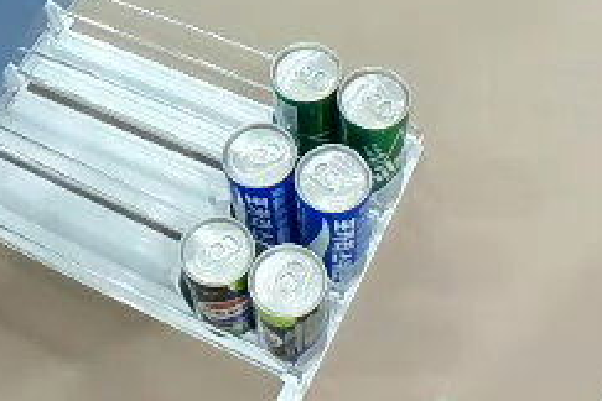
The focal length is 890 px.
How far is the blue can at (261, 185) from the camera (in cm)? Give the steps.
True size ≈ 4.2 cm
Edge pixels: (231, 185), (293, 185)
Size in pixels = 293 - 231 = 62 px
Distance = focal length × true size / size in pixels = 890 × 4.2 / 62 = 60.3 cm
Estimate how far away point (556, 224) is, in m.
0.695
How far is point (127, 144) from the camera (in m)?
0.782
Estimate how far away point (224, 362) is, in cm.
67.9
